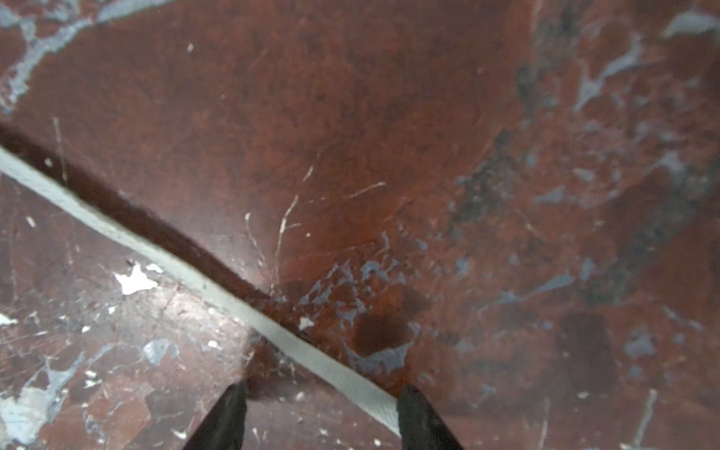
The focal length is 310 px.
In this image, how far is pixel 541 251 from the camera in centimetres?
8.9

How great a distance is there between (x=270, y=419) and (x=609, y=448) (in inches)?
4.18

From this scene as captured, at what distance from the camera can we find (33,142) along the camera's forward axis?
72 mm

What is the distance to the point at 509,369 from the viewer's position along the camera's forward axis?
0.099 m

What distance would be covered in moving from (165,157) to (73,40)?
0.108ft

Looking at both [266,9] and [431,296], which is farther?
[431,296]

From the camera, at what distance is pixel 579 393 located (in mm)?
103

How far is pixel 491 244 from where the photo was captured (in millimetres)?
88

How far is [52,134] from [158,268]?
43 mm

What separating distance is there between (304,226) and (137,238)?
4.8cm

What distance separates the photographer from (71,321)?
8.8 centimetres

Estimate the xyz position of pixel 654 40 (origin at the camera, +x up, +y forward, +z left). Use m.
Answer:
(0.037, 0.077, -0.063)

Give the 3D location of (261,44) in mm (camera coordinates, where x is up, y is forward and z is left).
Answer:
(40, 71, 24)

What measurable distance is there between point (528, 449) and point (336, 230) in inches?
3.60

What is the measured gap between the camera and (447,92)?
0.077m

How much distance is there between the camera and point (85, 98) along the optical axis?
0.070 m

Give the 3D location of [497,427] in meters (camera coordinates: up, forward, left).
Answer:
(-0.059, 0.105, -0.042)

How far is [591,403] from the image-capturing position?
104 mm

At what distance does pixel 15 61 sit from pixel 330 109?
0.080 metres

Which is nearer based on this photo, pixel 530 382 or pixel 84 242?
pixel 84 242
